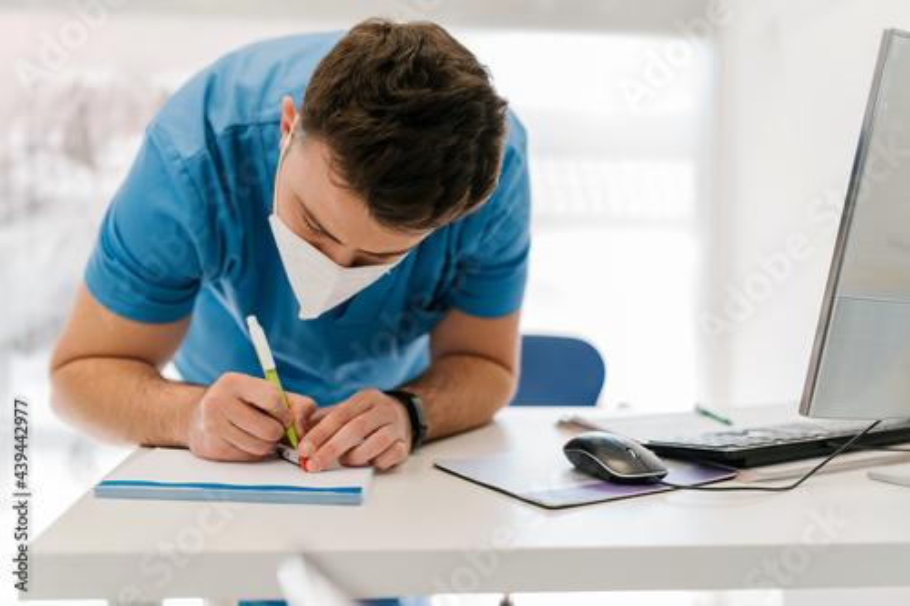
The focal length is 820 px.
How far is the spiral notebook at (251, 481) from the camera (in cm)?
79.7
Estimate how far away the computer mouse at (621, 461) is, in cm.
87.6
